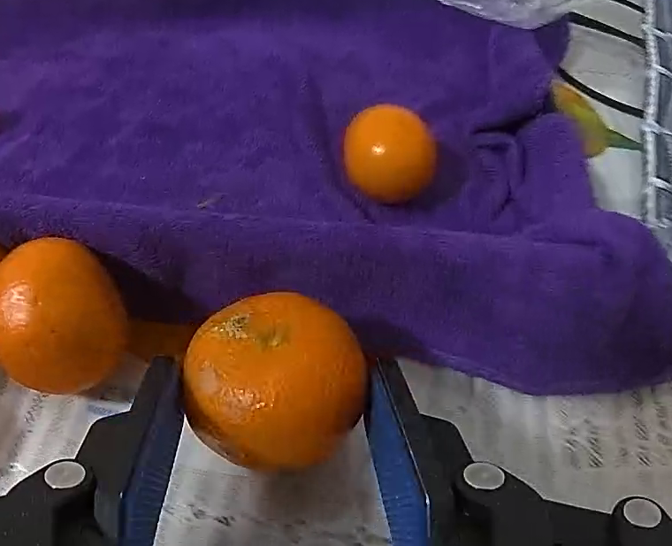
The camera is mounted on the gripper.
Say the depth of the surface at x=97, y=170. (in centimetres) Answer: 19.9cm
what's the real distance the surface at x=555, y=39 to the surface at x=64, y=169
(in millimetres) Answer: 244mm
